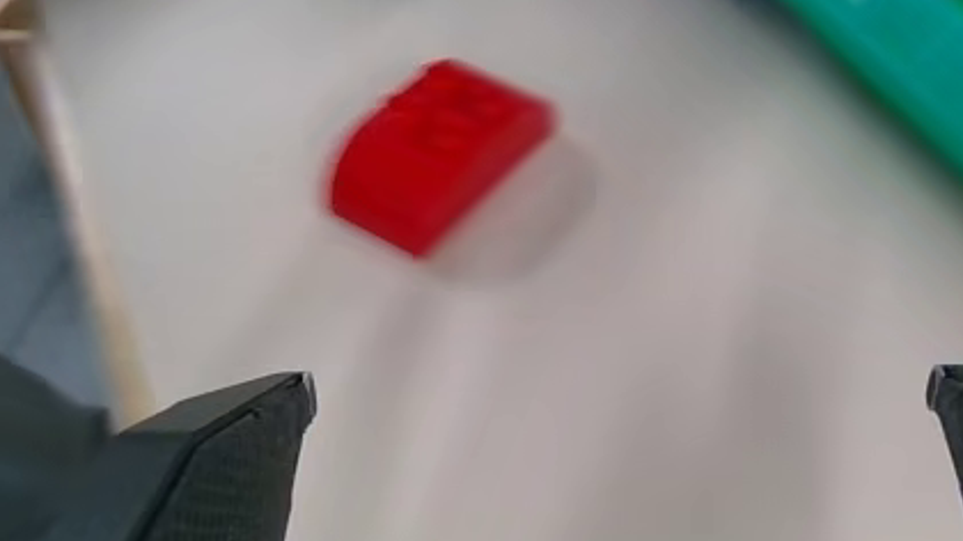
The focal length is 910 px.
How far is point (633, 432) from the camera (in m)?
0.21
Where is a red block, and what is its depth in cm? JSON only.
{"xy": [450, 134], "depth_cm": 22.9}
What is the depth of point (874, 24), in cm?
24.3
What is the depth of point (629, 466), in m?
0.20
